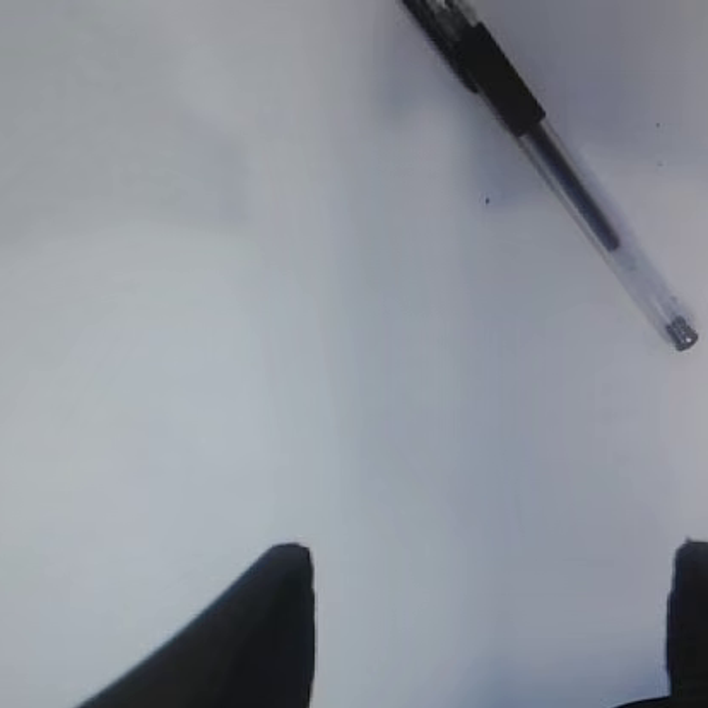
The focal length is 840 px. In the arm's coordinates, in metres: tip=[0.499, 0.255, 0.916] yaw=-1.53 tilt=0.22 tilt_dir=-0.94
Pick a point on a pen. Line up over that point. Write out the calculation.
Pen: at (635, 272)
Where the gripper would land: (404, 374)
Gap right in the image ≈ 0.071 m
Gap up in the image ≈ 0.030 m
Image right, in the arm's axes = (cos(yaw), sin(yaw)) = (cos(-1.53), sin(-1.53)) = (0.041, -0.999)
Image up, in the arm's axes = (-sin(yaw), cos(yaw)) = (0.999, 0.041)
Move = gap right × image right + gap up × image up = 0.071 × (0.041, -0.999) + 0.030 × (0.999, 0.041) = (0.033, -0.070) m
New position = tip + move = (0.499, 0.255) + (0.033, -0.070) = (0.532, 0.185) m
Length of the move = √(0.033² + (-0.070)²) = 0.077 m
Lined up to begin with (within 0.02 m)? 0.077 ≥ 0.02, so no
